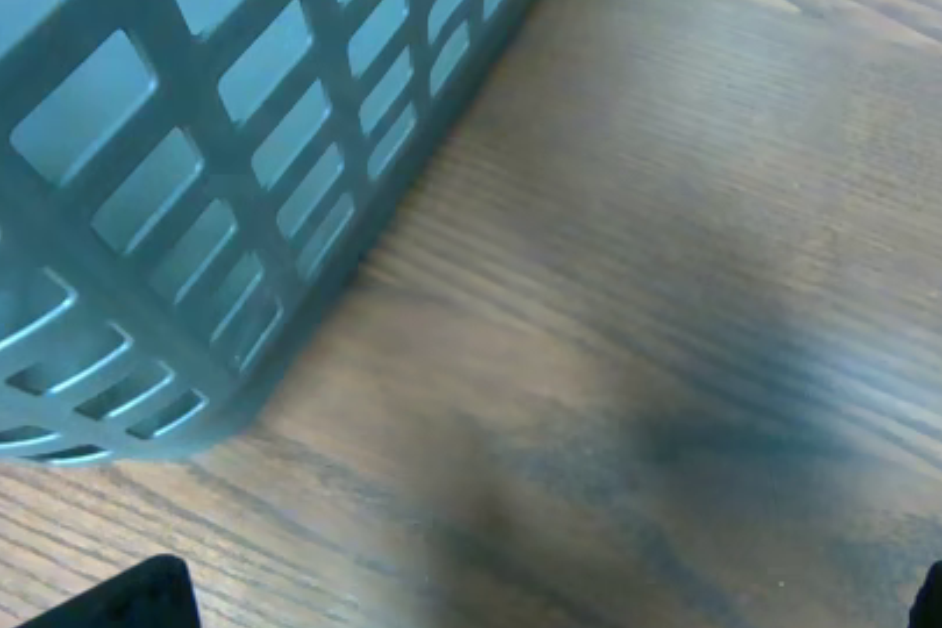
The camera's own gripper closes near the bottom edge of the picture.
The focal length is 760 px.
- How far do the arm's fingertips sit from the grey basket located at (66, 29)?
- 9.9 cm
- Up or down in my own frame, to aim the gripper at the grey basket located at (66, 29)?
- up
